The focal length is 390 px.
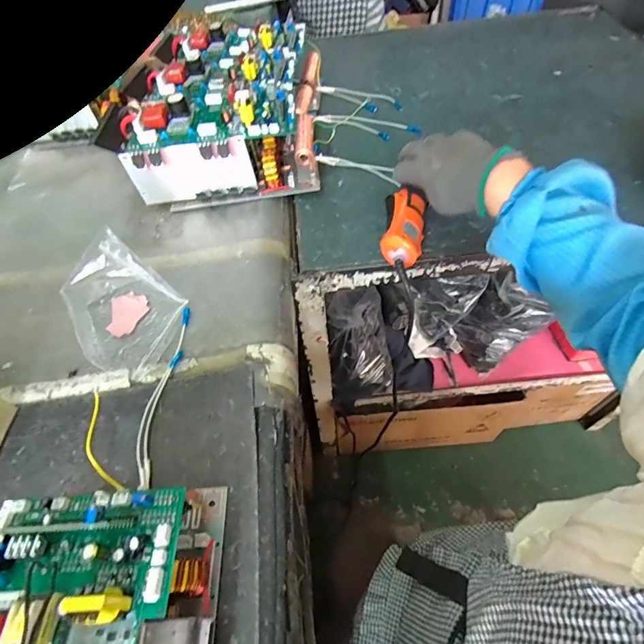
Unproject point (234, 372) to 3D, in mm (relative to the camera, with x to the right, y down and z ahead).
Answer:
(-89, 52, 395)

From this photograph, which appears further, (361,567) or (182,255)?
(361,567)

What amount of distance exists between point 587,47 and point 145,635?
122.7 centimetres

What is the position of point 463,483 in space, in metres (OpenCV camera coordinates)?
(0.379, 0.433, 1.038)

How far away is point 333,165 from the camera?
622mm

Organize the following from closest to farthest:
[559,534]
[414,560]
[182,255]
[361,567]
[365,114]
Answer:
[559,534]
[414,560]
[182,255]
[365,114]
[361,567]

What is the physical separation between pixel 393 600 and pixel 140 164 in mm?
623

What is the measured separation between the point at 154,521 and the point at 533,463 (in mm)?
1111

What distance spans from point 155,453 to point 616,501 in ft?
1.199

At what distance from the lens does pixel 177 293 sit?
46.8cm

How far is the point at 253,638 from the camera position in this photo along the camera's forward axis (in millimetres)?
283

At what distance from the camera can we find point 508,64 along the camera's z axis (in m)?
0.833

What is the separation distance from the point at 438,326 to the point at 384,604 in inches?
20.20

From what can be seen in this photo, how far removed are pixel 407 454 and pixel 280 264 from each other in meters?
0.760

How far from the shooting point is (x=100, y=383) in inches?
16.70

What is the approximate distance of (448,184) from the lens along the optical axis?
0.413 meters

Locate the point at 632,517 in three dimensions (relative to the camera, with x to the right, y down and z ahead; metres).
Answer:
(0.165, 0.104, 0.206)

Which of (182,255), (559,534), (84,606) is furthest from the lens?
(182,255)

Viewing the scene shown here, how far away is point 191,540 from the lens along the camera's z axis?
1.039 ft

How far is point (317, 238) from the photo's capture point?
0.533 meters

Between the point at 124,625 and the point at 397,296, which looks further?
the point at 397,296

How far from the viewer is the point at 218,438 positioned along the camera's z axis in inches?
14.68

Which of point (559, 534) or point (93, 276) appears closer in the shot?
point (559, 534)
